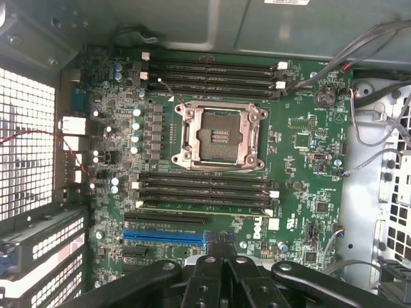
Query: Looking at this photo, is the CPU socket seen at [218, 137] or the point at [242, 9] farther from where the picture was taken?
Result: the CPU socket seen at [218, 137]
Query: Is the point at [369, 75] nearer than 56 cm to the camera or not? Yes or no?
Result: yes
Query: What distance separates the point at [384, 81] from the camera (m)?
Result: about 0.300 m
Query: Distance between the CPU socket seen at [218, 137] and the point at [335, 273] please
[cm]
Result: about 21.7 cm
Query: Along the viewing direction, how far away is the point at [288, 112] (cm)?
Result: about 28.3 cm
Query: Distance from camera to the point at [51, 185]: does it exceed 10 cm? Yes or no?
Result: yes
